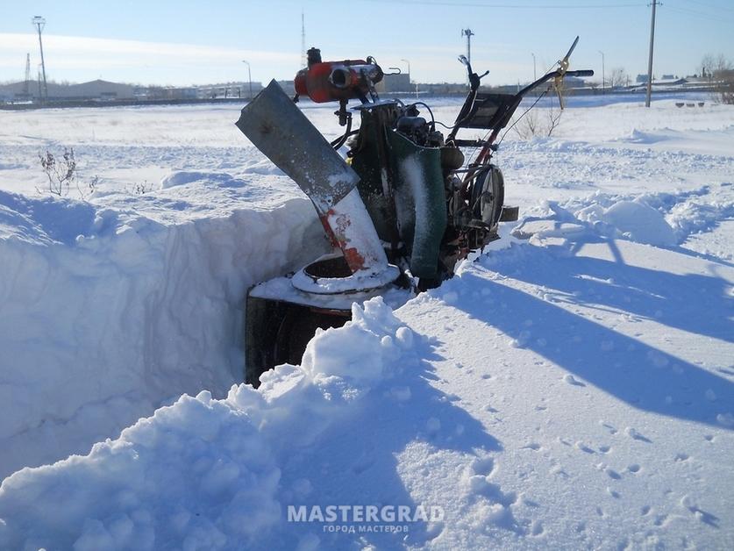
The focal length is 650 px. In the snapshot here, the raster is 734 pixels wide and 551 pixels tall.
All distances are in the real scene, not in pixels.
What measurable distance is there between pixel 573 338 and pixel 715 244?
11.2 feet

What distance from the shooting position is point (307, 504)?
2.01 metres

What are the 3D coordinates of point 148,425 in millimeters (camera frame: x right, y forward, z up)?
(-720, 2148, -493)

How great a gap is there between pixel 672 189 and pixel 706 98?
1605 inches

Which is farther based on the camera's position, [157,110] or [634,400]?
[157,110]

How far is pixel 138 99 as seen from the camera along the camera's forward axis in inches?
2328

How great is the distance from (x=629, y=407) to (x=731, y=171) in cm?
991

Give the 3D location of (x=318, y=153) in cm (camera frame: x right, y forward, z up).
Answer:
(-32, 431, 81)

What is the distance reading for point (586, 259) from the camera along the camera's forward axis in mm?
4802

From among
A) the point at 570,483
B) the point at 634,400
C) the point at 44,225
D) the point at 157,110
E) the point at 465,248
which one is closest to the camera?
the point at 570,483

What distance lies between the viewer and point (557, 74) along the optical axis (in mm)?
5798

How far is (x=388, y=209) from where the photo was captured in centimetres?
505

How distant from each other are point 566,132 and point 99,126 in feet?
64.9

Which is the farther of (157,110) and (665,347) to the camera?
(157,110)

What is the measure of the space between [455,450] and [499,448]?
0.15 metres

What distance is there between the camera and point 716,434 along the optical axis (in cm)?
232

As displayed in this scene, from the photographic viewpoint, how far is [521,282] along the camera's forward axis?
4.23m

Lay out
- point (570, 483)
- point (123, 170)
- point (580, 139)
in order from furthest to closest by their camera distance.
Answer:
point (580, 139) → point (123, 170) → point (570, 483)

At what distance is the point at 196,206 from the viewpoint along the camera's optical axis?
17.3 feet

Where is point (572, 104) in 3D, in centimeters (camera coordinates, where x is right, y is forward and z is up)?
(1296, 4116, 1077)

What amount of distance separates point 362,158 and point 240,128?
1075mm

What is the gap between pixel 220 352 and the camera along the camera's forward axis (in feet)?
15.8
